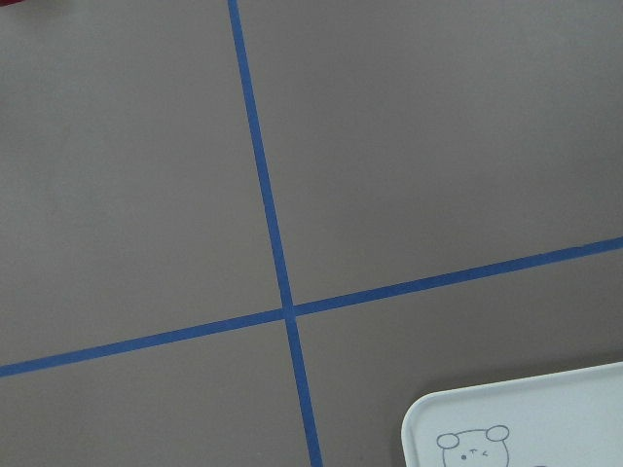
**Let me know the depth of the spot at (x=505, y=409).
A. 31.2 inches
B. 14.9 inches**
B

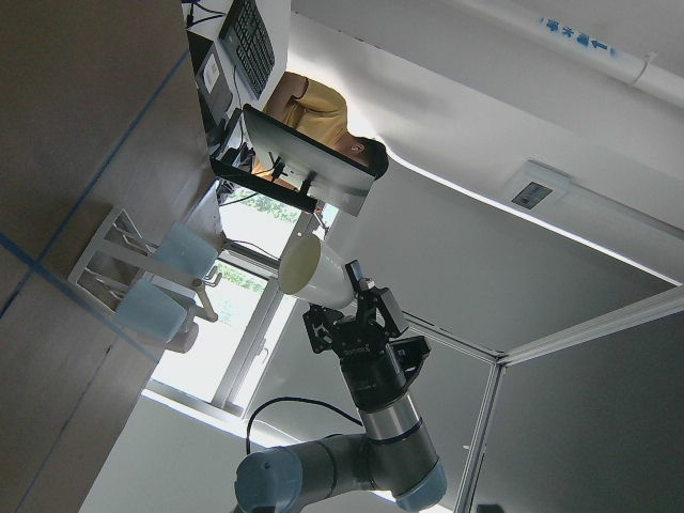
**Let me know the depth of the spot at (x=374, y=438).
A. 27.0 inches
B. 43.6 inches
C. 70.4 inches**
A

